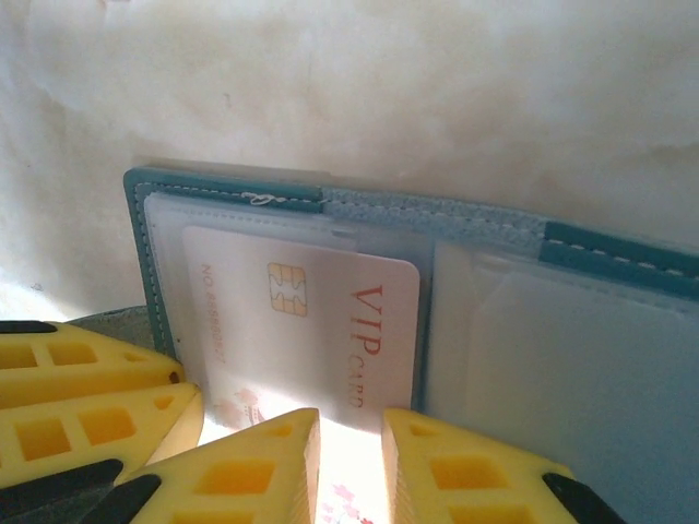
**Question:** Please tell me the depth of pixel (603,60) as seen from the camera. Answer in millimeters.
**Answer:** 60 millimeters.

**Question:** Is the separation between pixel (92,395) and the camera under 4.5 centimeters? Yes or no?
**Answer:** No.

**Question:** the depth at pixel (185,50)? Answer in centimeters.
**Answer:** 9.1 centimeters.

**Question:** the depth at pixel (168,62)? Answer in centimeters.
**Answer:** 9.4 centimeters.

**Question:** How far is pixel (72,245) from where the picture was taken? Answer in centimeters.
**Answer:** 13.7 centimeters.

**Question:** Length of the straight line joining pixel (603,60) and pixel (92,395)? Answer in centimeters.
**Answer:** 11.6 centimeters.

